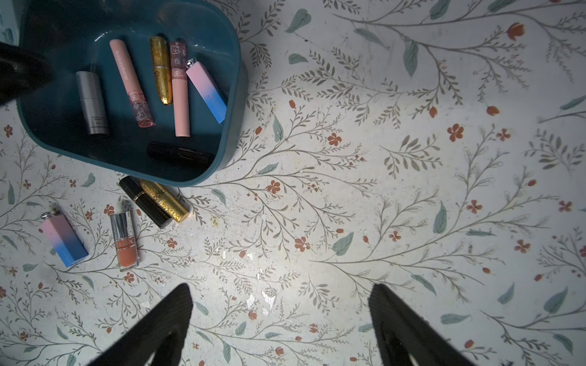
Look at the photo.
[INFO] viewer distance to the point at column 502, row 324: 0.233 meters
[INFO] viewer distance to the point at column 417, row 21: 0.221 meters
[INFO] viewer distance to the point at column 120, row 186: 0.291 meters
